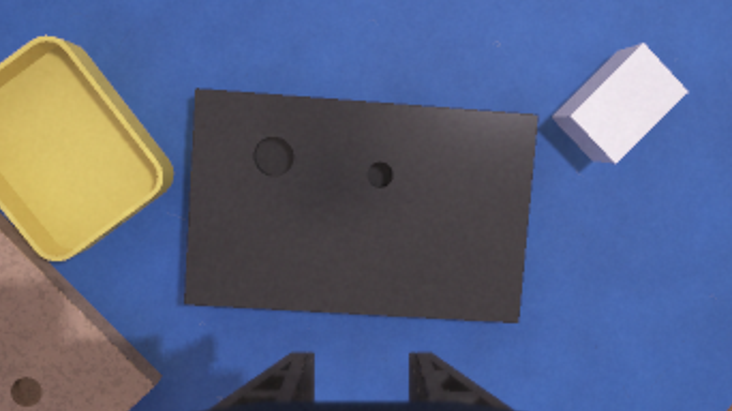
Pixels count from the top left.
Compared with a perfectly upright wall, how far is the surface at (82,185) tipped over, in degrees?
About 90 degrees.
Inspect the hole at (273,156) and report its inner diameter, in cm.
About 2 cm.
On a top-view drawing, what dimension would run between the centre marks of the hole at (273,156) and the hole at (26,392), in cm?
About 17 cm.
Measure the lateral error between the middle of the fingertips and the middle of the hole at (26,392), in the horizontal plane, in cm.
About 18 cm.
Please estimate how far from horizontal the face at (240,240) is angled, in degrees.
About 0 degrees.
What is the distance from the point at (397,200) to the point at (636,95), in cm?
About 13 cm.
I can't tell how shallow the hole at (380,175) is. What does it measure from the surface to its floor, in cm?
About 1 cm.
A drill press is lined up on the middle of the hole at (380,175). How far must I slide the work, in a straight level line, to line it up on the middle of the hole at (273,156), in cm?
About 5 cm.
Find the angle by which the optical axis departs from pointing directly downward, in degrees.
About 8 degrees.
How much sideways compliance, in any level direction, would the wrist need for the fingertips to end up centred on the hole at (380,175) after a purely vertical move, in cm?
About 3 cm.
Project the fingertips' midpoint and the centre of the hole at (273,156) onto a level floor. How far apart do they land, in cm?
About 5 cm.
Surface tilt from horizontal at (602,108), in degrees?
About 0 degrees.
